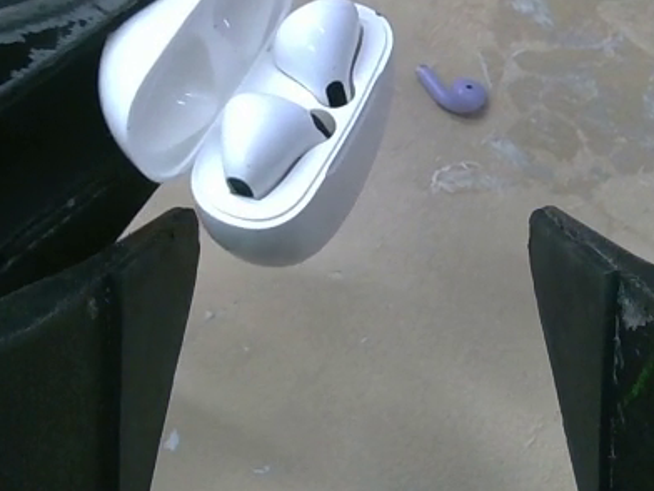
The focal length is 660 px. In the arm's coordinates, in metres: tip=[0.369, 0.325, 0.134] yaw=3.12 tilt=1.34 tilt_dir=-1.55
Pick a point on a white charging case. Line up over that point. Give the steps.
White charging case: at (196, 50)
Where the gripper would land: (363, 222)
Error right in the image ≈ -0.016 m
Error up in the image ≈ 0.008 m
Image right, in the arm's axes = (cos(yaw), sin(yaw)) = (cos(3.12), sin(3.12)) = (-1.000, 0.022)
Image up, in the arm's axes = (-sin(yaw), cos(yaw)) = (-0.022, -1.000)
Move = error right × image right + error up × image up = -0.016 × (-1.000, 0.022) + 0.008 × (-0.022, -1.000) = (0.016, -0.008) m
New position = tip + move = (0.369, 0.325) + (0.016, -0.008) = (0.385, 0.317) m
Length of the move = √(0.016² + (-0.008)²) = 0.018 m
Already lined up (within 0.02 m)? 0.018 < 0.02, so yes
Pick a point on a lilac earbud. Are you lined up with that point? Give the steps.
Lilac earbud: at (466, 97)
Where the gripper would land: (363, 222)
Error right in the image ≈ 0.026 m
Error up in the image ≈ 0.089 m
Image right, in the arm's axes = (cos(yaw), sin(yaw)) = (cos(3.12), sin(3.12)) = (-1.000, 0.022)
Image up, in the arm's axes = (-sin(yaw), cos(yaw)) = (-0.022, -1.000)
Move = error right × image right + error up × image up = 0.026 × (-1.000, 0.022) + 0.089 × (-0.022, -1.000) = (-0.028, -0.088) m
New position = tip + move = (0.369, 0.325) + (-0.028, -0.088) = (0.341, 0.237) m
Length of the move = √((-0.028)² + (-0.088)²) = 0.092 m
Lined up (within 0.02 m)? 0.092 ≥ 0.02, so no
